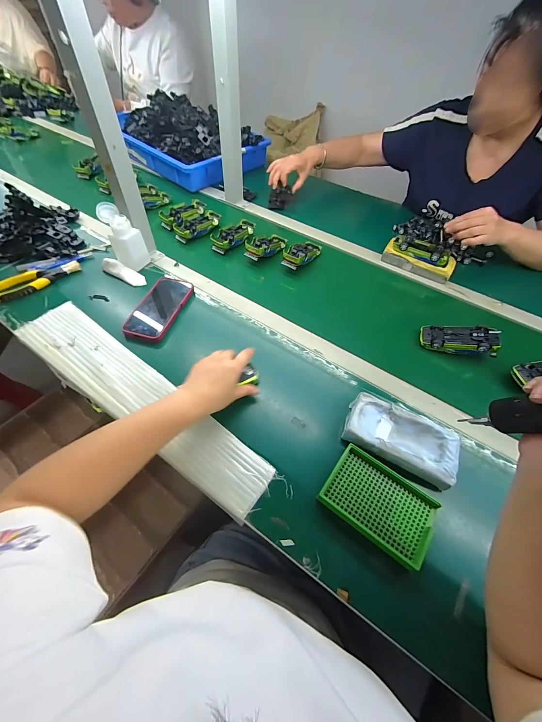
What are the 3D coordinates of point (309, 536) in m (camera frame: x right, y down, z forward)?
(0.050, 0.227, 0.374)

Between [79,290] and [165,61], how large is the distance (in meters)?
1.09

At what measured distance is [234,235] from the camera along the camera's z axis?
0.72m

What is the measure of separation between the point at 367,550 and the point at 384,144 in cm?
105.2

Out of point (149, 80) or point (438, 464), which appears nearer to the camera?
point (438, 464)

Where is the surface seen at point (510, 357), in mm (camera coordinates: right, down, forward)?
(508, -7, 613)

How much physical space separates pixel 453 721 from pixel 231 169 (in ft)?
3.84

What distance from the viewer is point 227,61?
2.031 ft

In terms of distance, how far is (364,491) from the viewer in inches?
15.64

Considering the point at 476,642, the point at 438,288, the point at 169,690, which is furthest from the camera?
the point at 438,288

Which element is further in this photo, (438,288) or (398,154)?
(398,154)

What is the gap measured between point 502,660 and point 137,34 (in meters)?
1.87

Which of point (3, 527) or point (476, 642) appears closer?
point (3, 527)

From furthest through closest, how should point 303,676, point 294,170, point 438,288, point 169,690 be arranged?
point 294,170
point 438,288
point 303,676
point 169,690

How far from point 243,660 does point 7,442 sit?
0.70 metres

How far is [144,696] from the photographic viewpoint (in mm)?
165

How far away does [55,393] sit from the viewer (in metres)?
0.69

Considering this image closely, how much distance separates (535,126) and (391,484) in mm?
861

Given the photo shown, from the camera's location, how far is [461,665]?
0.991ft

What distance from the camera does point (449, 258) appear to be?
67.8 centimetres

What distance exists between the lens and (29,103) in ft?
3.90

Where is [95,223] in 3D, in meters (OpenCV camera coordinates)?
(-0.483, -0.380, 0.797)

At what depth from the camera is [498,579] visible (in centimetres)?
27.2
